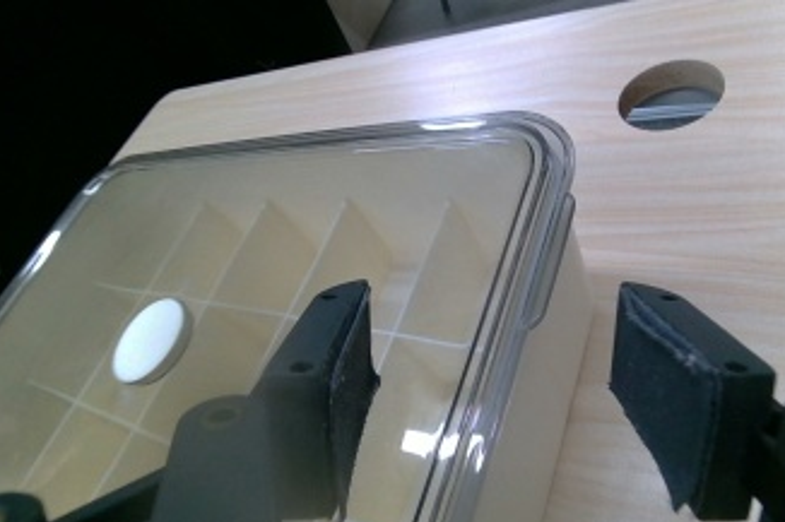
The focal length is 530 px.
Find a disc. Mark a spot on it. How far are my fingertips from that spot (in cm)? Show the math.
Where the fingertips would meet: pixel (488, 318), depth ≈ 11.2 cm
Disc: pixel (150, 340), depth ≈ 19.6 cm
Ahead = object depth − fingertip depth = 19.6 − 11.2 = 8.4 cm
Right of the fingertips ≈ -12.0 cm
Down from the fingertips ≈ 1.3 cm
Distance = √(ahead² + right² + down²) = √(8.4² + (-12.0)² + 1.3²) = 14.7 cm
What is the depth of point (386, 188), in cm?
22.6
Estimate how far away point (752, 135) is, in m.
0.228
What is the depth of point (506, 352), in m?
0.135
